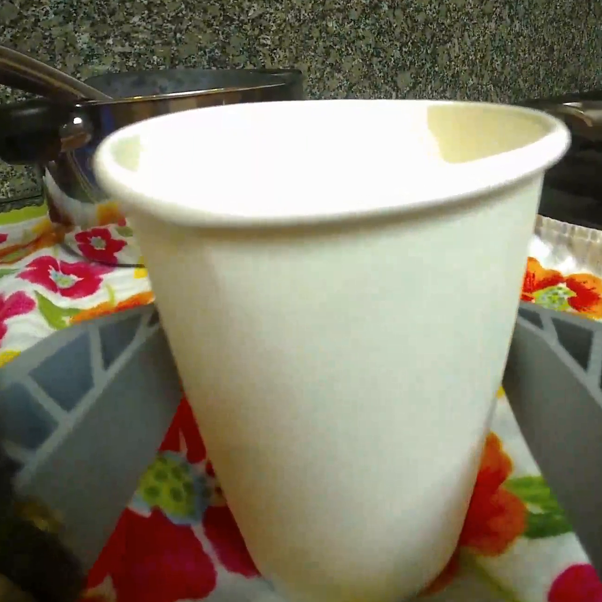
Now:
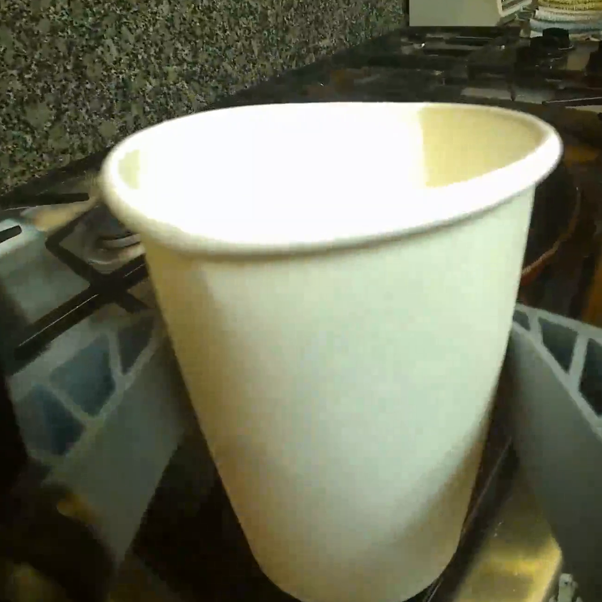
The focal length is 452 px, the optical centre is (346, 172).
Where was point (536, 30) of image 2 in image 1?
out of view
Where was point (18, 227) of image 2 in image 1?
hidden
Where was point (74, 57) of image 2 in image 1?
[433, 45]
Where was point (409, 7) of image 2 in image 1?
out of view
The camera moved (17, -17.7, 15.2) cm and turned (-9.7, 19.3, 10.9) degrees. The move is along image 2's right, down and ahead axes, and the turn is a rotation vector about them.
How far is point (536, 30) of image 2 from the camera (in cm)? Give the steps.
Match in image 1: out of view, so can't triangulate
Estimated depth ~ 80.4 cm
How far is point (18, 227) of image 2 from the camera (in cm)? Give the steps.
Match in image 1: hidden, so can't triangulate
Estimated depth ~ 34.3 cm
